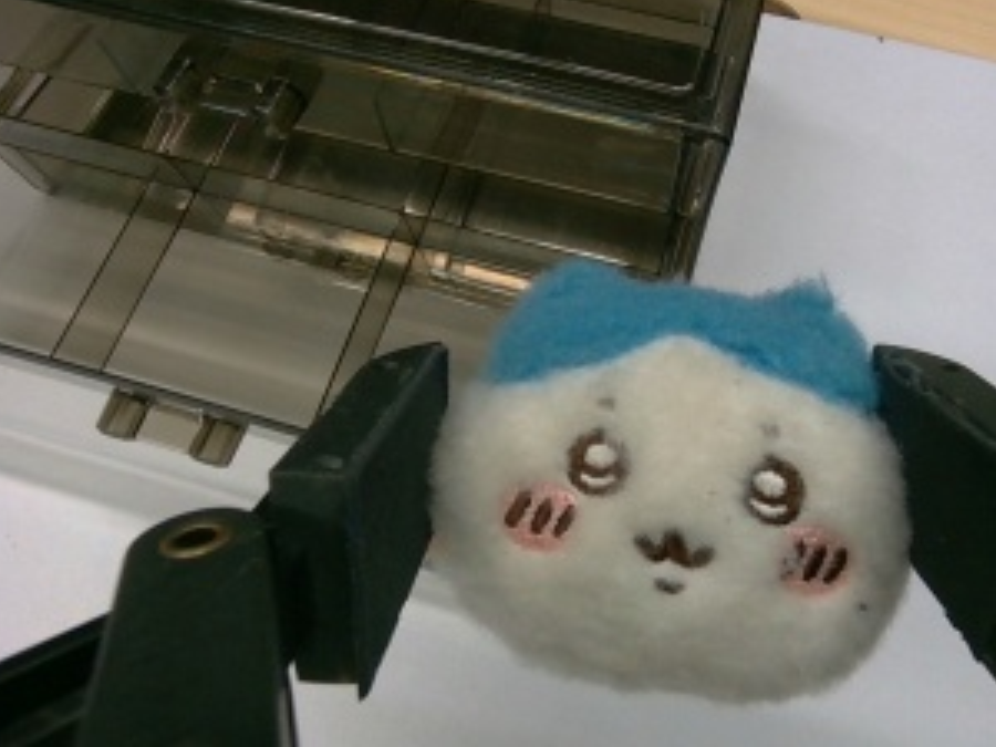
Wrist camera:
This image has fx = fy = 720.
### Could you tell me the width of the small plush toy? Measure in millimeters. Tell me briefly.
49 millimetres or so.

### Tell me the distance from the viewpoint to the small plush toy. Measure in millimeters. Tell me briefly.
About 68 millimetres.

